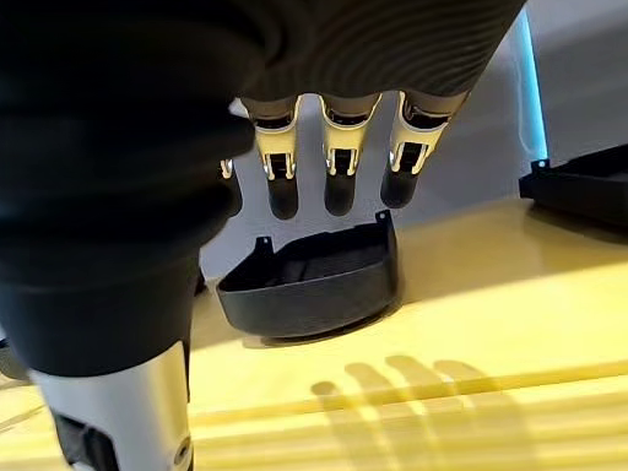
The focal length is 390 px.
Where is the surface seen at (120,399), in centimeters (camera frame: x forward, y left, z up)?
(6.6, 3.4, -2.9)

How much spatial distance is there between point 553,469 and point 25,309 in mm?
160

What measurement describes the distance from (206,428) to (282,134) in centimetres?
13.6

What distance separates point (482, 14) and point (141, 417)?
3.77 inches

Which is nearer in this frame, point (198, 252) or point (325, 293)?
point (198, 252)

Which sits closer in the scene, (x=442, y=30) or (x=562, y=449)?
(x=442, y=30)

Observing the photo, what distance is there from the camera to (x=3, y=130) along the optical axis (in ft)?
0.150

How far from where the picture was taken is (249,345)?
0.833ft

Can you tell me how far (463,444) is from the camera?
133 millimetres

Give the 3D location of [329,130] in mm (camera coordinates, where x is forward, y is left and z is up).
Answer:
(166, -6, 43)

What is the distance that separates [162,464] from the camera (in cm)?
7.4

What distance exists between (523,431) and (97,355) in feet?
0.442

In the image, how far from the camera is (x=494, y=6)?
7.3 centimetres

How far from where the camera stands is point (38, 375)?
6.5 cm

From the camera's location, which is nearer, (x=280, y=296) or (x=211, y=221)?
(x=211, y=221)

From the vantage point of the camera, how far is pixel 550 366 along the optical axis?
0.424 ft

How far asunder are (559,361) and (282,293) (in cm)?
13.5

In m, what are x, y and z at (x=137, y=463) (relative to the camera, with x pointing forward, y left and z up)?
(0.071, 0.034, -0.044)

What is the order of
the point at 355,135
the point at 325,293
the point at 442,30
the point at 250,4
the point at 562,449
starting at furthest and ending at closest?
the point at 325,293 > the point at 355,135 > the point at 562,449 > the point at 442,30 > the point at 250,4

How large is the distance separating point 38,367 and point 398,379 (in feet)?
0.406

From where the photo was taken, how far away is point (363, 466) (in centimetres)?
14.6

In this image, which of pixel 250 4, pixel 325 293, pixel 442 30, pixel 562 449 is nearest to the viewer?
pixel 250 4

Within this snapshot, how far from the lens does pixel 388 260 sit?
219 millimetres
